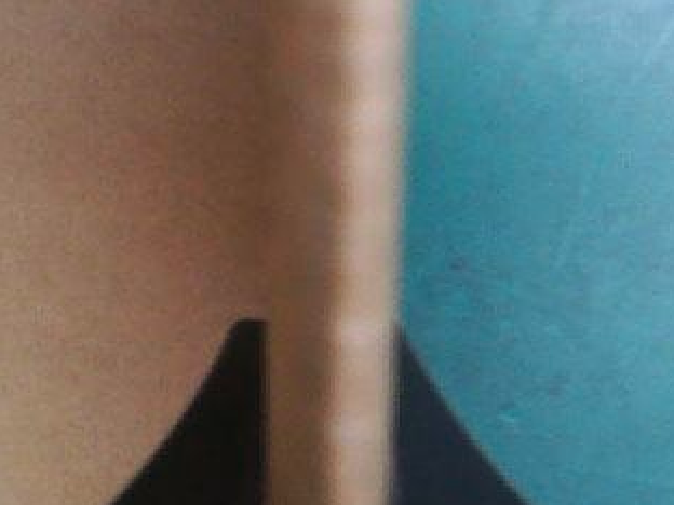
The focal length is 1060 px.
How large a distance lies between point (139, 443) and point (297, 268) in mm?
39

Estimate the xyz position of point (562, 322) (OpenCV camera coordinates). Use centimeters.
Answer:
(3.4, 1.0, 16.4)

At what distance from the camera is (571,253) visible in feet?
0.525

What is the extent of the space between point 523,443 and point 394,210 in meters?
0.044

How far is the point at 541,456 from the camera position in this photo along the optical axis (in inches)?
6.81

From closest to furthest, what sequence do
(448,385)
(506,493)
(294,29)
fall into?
(506,493) < (294,29) < (448,385)

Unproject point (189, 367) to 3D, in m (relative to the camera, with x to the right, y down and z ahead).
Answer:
(-0.022, 0.017, 0.165)

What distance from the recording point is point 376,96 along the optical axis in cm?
14.7

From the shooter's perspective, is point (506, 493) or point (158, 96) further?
point (158, 96)

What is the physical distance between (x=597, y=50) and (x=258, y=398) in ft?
0.252

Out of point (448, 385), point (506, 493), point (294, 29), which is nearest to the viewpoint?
point (506, 493)

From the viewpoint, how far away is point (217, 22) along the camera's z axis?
144mm

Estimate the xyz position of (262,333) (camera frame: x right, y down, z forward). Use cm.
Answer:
(-0.8, 0.9, 11.6)

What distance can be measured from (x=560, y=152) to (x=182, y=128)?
0.054 metres

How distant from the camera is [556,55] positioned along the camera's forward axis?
0.488 feet

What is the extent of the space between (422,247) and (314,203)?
0.74 inches

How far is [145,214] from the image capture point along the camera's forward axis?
156 mm

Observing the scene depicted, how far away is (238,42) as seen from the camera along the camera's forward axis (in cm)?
14.5

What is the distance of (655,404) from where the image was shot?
0.169 metres

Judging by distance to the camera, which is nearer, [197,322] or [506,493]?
[506,493]

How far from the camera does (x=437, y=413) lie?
0.326ft

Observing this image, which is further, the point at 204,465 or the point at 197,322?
the point at 197,322

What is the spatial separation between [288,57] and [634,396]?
74 mm
